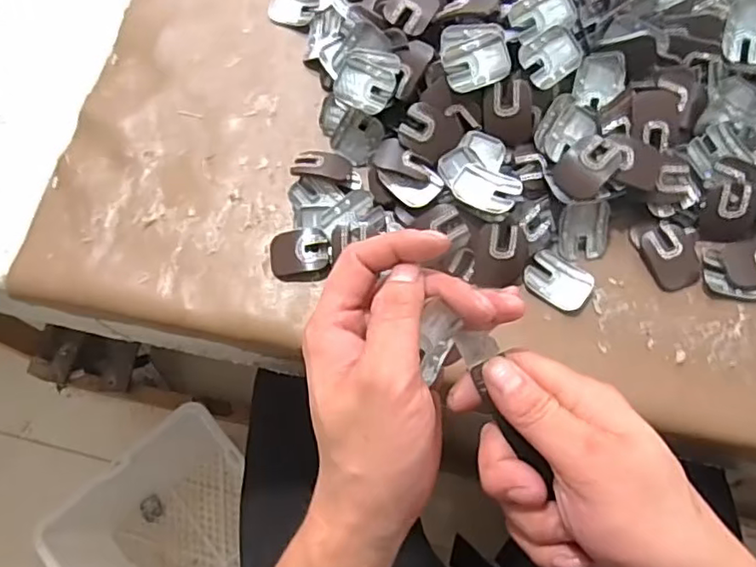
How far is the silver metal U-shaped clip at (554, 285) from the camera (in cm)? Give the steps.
Edge pixels: (527, 265), (587, 300)
True size ≈ 4.4 cm
Apparent size = √((587 − 527)² + (300 − 265)²) = 69 px
Focal length ≈ 600 px
Distance from the camera = focal length × true size ÷ apparent size = 600 × 4.4 ÷ 69 = 38.3 cm
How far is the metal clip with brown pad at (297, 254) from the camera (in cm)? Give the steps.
Edge pixels: (269, 254), (331, 254)
True size ≈ 4.0 cm
Apparent size = 331 − 269 = 62 px
Distance from the camera = focal length × true size ÷ apparent size = 600 × 4.0 ÷ 62 = 38.7 cm
